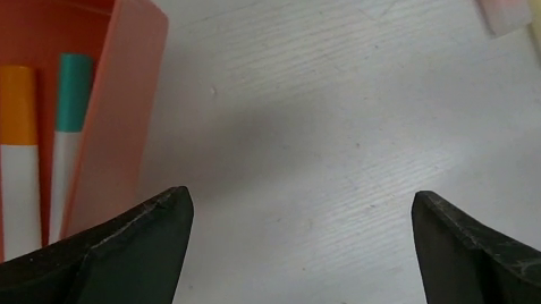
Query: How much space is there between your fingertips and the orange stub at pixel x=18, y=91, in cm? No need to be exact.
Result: 12 centimetres.
